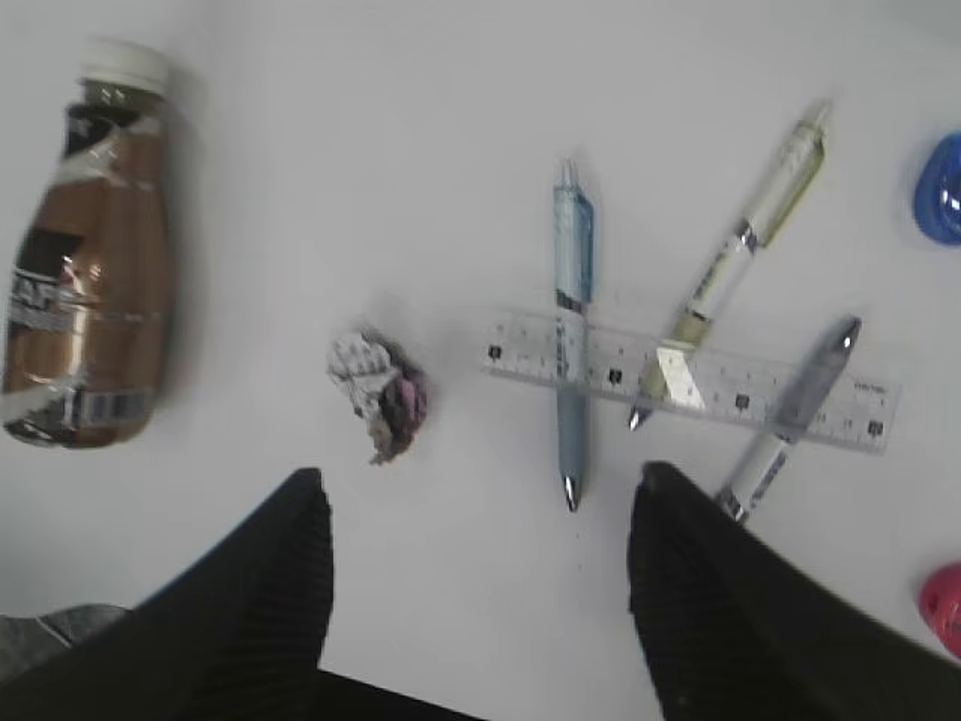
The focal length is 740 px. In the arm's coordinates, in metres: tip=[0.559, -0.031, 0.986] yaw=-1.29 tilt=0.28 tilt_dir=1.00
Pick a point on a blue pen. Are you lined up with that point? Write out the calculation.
Blue pen: at (571, 332)
Where the gripper would land: (553, 297)
Gap right in the picture ≈ 0.008 m
Gap up in the picture ≈ -0.014 m
Picture right, in the arm's axes = (cos(yaw), sin(yaw)) = (cos(-1.29), sin(-1.29)) = (0.277, -0.961)
Picture up, in the arm's axes = (-sin(yaw), cos(yaw)) = (0.961, 0.277)
Move = gap right · picture right + gap up · picture up = 0.008 · (0.277, -0.961) + (-0.014) · (0.961, 0.277) = (-0.011, -0.012) m
New position = tip + move = (0.559, -0.031) + (-0.011, -0.012) = (0.548, -0.043) m
Length of the move = √((-0.011)² + (-0.012)²) = 0.016 m
Lined up (within 0.02 m)? 0.016 < 0.02, so yes
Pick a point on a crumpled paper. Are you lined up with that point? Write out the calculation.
Crumpled paper: at (379, 394)
Where the gripper would land: (553, 297)
Gap right in the picture ≈ -0.069 m
Gap up in the picture ≈ -0.037 m
Picture right, in the arm's axes = (cos(yaw), sin(yaw)) = (cos(-1.29), sin(-1.29)) = (0.277, -0.961)
Picture up, in the arm's axes = (-sin(yaw), cos(yaw)) = (0.961, 0.277)
Move = gap right · picture right + gap up · picture up = -0.069 · (0.277, -0.961) + (-0.037) · (0.961, 0.277) = (-0.055, 0.056) m
New position = tip + move = (0.559, -0.031) + (-0.055, 0.056) = (0.504, 0.025) m
Length of the move = √((-0.055)² + 0.056²) = 0.078 m
Lined up (within 0.02 m)? 0.078 ≥ 0.02, so no
